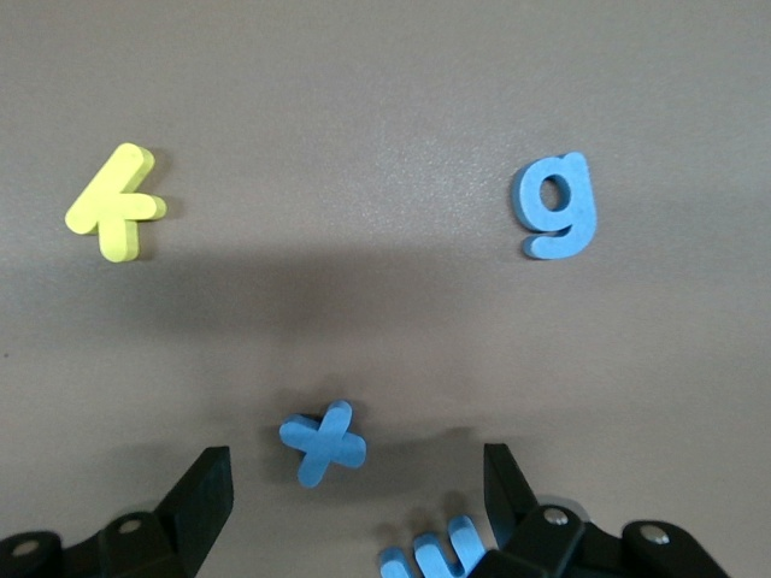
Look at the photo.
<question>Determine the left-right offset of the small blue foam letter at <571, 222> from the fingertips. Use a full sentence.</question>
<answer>Measured left/right from the fingertips, the small blue foam letter at <571, 222> sits 0.069 metres to the right.</answer>
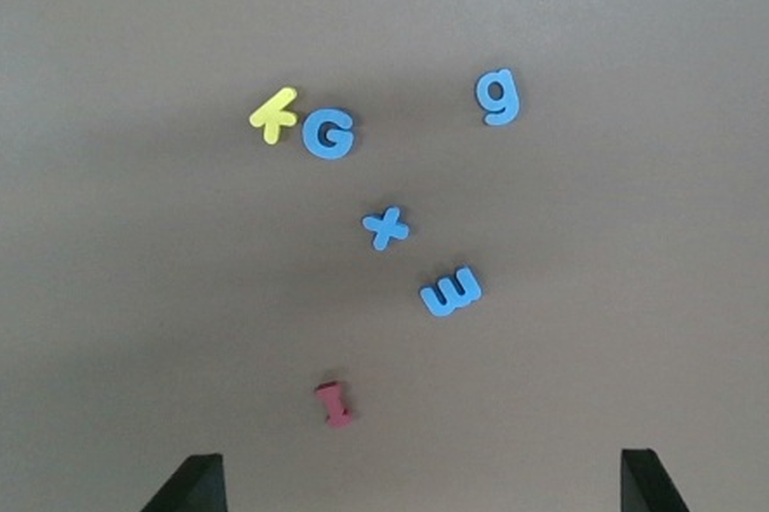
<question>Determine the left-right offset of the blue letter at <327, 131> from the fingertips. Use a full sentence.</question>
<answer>Measured left/right from the fingertips, the blue letter at <327, 131> sits 0.075 metres to the left.</answer>
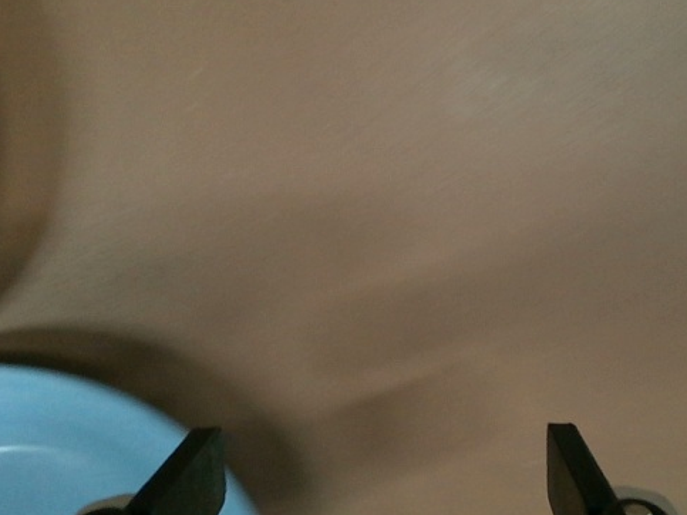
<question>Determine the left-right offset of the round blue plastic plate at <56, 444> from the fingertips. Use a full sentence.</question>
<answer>Measured left/right from the fingertips, the round blue plastic plate at <56, 444> sits 0.123 metres to the left.</answer>
